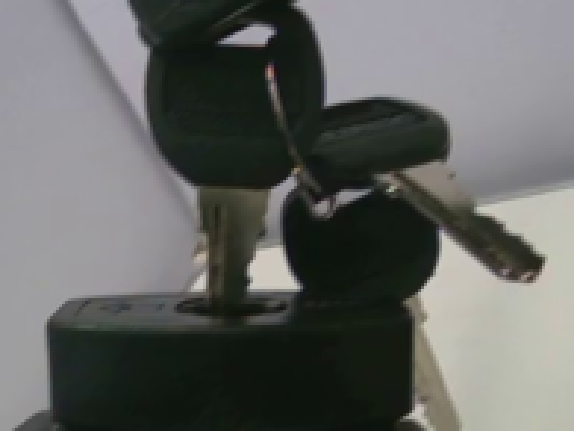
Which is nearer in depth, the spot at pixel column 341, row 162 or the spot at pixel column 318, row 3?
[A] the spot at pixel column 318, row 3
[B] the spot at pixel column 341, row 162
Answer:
[B]
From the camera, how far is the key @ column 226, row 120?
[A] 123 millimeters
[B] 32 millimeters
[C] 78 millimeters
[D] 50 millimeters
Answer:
[A]
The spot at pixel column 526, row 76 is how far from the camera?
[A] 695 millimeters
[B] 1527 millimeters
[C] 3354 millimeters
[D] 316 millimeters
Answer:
[A]
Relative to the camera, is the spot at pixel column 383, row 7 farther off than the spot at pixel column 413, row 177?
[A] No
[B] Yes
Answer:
[B]
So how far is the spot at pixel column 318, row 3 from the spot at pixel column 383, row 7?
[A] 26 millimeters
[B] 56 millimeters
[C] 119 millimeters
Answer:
[B]
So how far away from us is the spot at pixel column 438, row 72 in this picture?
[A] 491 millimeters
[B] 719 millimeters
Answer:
[B]
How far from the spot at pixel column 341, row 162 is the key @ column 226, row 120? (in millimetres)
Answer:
21 millimeters
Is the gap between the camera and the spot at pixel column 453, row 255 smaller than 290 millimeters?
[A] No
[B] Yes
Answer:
[A]
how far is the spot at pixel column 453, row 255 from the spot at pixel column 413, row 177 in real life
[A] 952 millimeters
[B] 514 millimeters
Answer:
[B]
